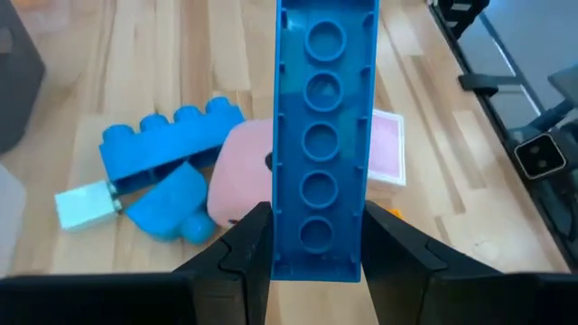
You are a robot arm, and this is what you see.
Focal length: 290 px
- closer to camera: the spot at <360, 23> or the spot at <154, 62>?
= spot at <360, 23>
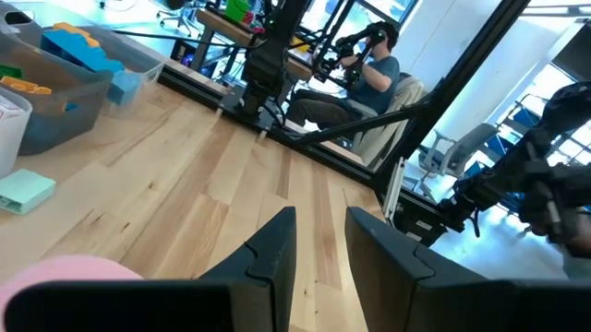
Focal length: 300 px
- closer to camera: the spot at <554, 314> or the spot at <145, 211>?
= spot at <554, 314>
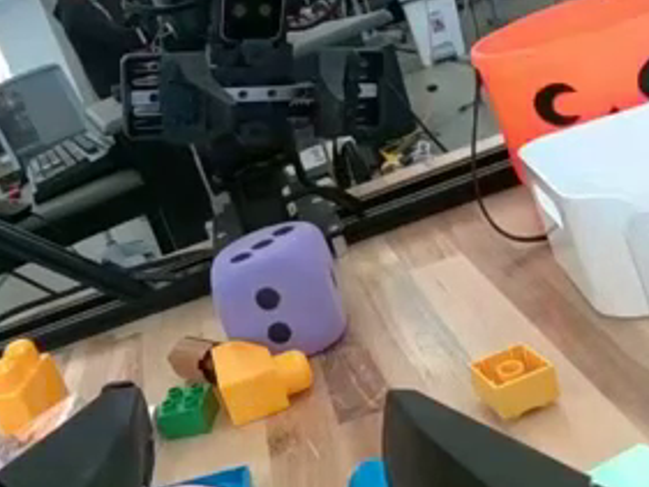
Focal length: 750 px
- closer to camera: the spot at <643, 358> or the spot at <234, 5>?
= spot at <643, 358>
